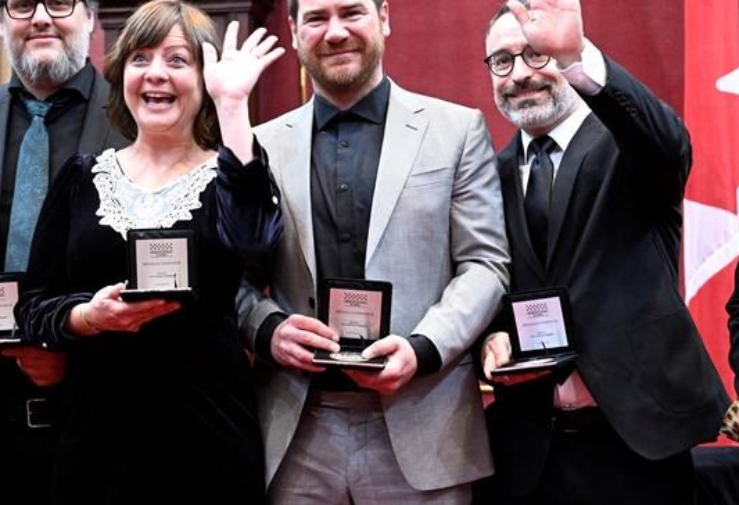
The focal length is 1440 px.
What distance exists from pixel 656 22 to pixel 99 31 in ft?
6.61

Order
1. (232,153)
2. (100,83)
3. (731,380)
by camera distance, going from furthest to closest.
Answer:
1. (731,380)
2. (100,83)
3. (232,153)

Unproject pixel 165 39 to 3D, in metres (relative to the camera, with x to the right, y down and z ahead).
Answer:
(-0.36, -0.38, 2.54)

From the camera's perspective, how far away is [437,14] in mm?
5227

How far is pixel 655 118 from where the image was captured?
2.50 metres

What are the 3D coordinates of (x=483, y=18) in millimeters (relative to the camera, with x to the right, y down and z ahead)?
(409, -842, 5204)

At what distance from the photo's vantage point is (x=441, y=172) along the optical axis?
8.53ft

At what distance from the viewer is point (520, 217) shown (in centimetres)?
266

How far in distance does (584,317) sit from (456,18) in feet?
9.28

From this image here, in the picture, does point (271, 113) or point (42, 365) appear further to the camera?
point (271, 113)

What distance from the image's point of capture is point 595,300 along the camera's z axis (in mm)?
2563

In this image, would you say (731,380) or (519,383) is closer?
(519,383)

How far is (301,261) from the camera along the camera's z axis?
2.58m

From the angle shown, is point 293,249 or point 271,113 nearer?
point 293,249

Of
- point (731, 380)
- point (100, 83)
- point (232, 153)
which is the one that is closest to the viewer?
point (232, 153)

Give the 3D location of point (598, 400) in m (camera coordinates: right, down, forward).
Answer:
(0.39, 0.25, 2.50)

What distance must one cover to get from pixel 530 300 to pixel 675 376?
30 centimetres

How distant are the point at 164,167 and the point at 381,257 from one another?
1.39 ft

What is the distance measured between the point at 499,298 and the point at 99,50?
3.14 m

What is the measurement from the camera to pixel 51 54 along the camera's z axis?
283 centimetres

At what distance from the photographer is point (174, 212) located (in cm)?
248

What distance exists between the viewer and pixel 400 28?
5.25 m

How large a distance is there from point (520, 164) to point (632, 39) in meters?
2.55
